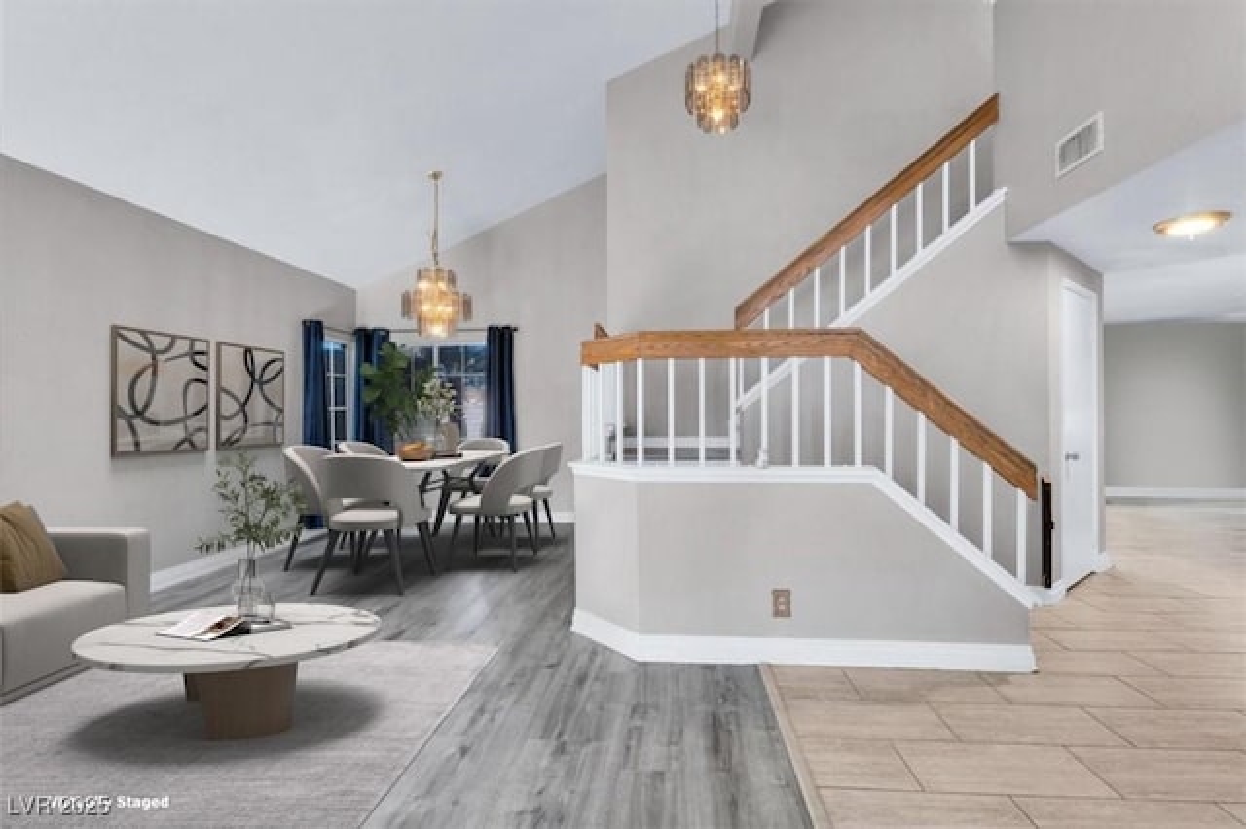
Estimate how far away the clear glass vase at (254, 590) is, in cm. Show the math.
Edges: (245, 556), (259, 623)
Actual size ≈ 26.0 cm
Size in the image = √((259 − 245)² + (623 − 556)²) = 68 px
Focal length ≈ 770 px
Distance from the camera = focal length × actual size ÷ size in the image = 770 × 26.0 ÷ 68 = 294.4 cm
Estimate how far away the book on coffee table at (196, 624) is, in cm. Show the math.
Edges: (165, 627), (246, 627)
Actual size ≈ 29.9 cm
Size in the image = 246 − 165 = 81 px
Distance from the camera = focal length × actual size ÷ size in the image = 770 × 29.9 ÷ 81 = 284.2 cm
